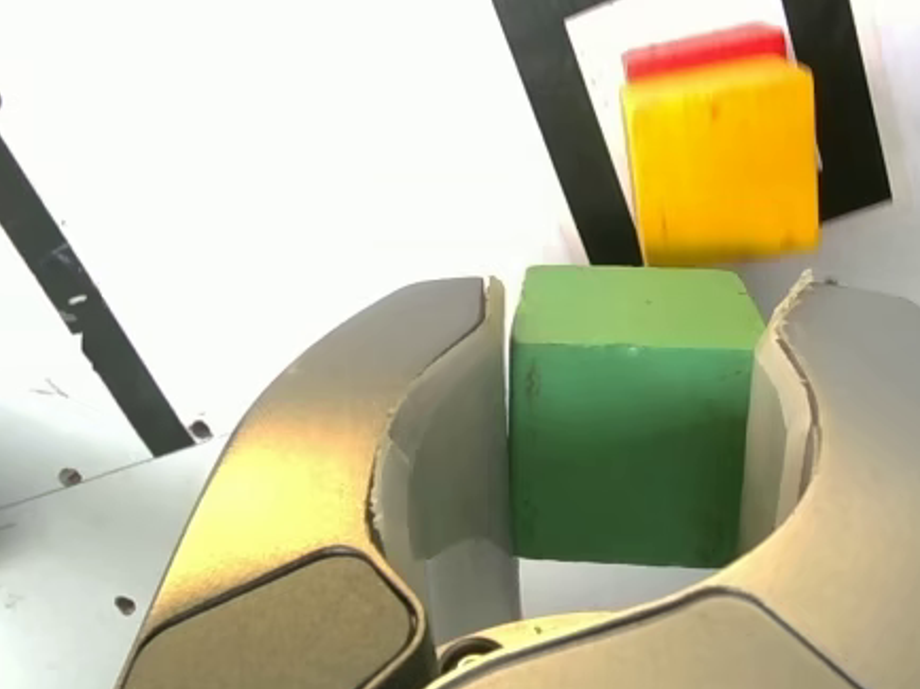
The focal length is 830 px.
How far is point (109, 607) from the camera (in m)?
0.366
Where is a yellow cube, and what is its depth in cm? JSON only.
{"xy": [717, 136], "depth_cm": 18.2}
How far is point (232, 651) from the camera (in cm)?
6.7
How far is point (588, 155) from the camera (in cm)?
26.5
